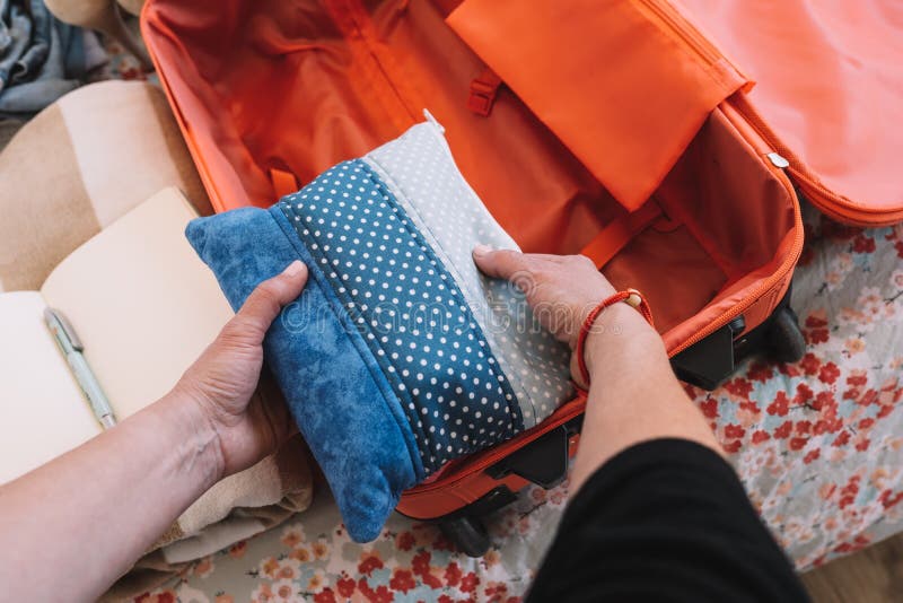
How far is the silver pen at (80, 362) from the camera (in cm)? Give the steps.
Edge pixels: (50, 308), (111, 426)
Real size across the line of sight ~ 15.6 cm
Size in pixels = sqrt((111 - 50)**2 + (426 - 308)**2) = 133 px
Focal length ~ 640 px
Depth = focal length * real size / size in pixels = 640 * 15.6 / 133 = 75.1 cm
